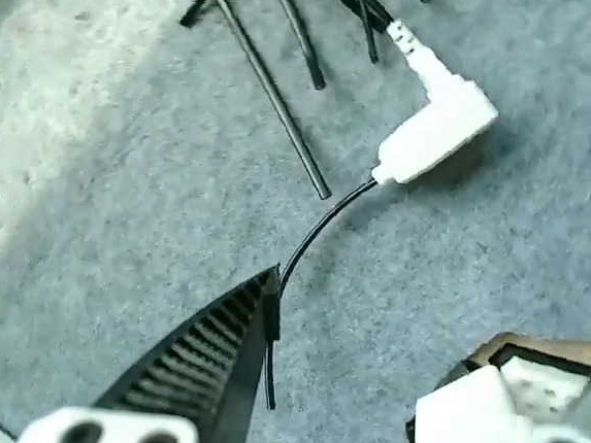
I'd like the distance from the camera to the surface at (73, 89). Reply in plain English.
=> From where the picture was taken, the surface at (73, 89) is about 24.8 centimeters away.
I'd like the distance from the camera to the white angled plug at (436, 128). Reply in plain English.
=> From where the picture was taken, the white angled plug at (436, 128) is about 18.4 centimeters away.
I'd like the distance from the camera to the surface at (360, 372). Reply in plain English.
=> From where the picture was taken, the surface at (360, 372) is about 23.4 centimeters away.
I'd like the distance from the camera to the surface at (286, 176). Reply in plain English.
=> From where the picture was taken, the surface at (286, 176) is about 22.8 centimeters away.
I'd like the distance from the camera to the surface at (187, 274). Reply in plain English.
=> From where the picture was taken, the surface at (187, 274) is about 24.7 centimeters away.
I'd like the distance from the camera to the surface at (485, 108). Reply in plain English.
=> From where the picture was taken, the surface at (485, 108) is about 17.9 centimeters away.
